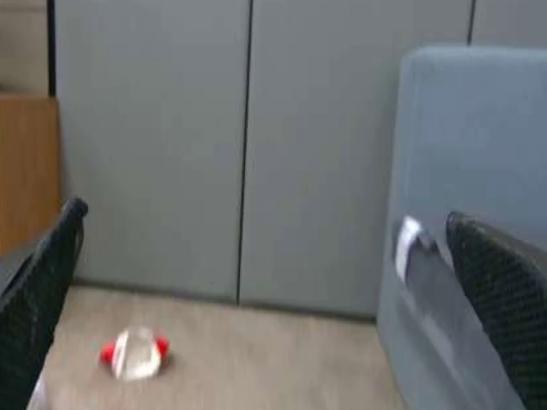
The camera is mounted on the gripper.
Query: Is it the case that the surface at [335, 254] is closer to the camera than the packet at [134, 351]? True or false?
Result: false
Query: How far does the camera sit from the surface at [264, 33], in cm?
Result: ~111.4 cm
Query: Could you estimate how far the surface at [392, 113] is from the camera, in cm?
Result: ~113.9 cm
